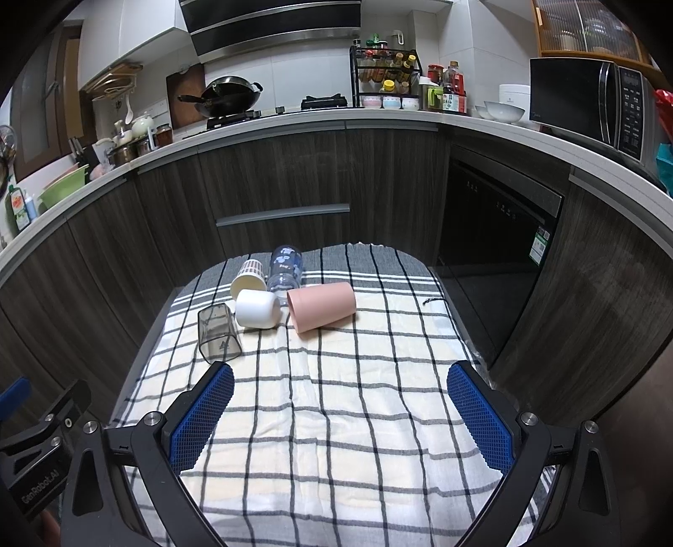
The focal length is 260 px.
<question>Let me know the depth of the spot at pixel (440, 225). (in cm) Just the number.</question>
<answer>109.1</answer>
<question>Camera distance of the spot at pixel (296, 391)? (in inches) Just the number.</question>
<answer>13.8</answer>
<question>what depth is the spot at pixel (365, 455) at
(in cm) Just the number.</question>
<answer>26.9</answer>
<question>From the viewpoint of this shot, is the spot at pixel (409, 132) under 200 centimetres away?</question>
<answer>Yes</answer>
